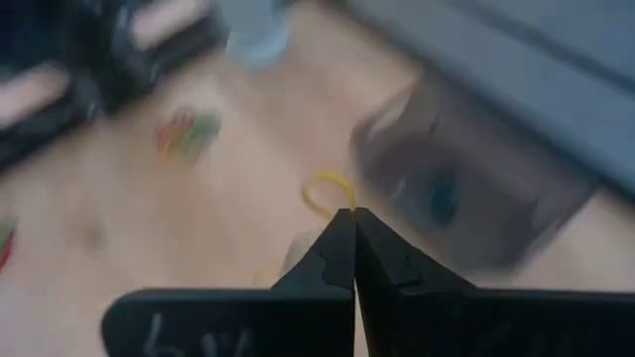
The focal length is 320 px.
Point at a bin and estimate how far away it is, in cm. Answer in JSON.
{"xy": [466, 188], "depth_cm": 37.4}
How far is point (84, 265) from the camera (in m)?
0.388
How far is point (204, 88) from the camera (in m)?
0.507
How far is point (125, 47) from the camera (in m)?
0.477
